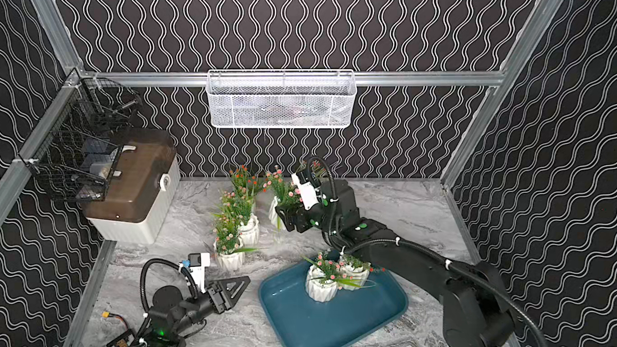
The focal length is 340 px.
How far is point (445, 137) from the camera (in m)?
1.126
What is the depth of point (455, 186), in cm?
123.3
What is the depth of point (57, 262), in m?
0.865
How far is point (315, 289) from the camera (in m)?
0.889
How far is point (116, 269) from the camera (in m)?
0.998
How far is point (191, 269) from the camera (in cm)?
75.8
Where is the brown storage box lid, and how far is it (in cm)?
(140, 170), 96.9 cm
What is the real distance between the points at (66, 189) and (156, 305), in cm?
48.6
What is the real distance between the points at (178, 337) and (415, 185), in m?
0.957
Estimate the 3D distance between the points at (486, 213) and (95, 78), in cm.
120.7
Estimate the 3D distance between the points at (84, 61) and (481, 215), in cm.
126.9
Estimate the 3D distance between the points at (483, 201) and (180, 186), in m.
1.006
